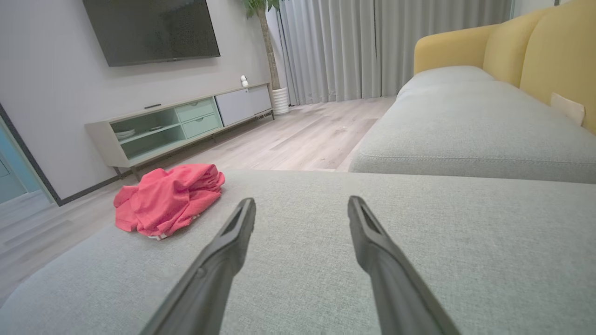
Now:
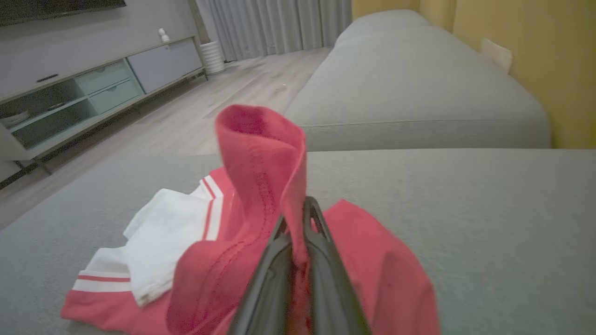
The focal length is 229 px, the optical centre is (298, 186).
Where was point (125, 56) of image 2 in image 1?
[214, 95]
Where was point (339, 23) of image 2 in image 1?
[399, 76]
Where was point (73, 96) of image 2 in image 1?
[169, 122]
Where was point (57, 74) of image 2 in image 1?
[160, 104]
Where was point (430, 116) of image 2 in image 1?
[502, 155]
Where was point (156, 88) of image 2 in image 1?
[232, 122]
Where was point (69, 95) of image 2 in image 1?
[166, 121]
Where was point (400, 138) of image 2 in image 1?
[472, 173]
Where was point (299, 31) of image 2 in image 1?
[360, 82]
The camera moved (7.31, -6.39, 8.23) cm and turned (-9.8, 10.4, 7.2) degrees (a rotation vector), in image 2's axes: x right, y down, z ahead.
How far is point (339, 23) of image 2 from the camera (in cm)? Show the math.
Same point in image 1: (399, 76)
Lens distortion: small
Corrected for the turn = (399, 76) rotated by (9.8, -10.4, -7.2) degrees = (343, 21)
Disparity in x = 343 - 339 = 4 px, too small to triangulate
Depth ≈ 302.8 cm
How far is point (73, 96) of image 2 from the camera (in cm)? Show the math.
Same point in image 1: (169, 122)
Lens distortion: too large to triangulate
Depth ≈ 162.3 cm
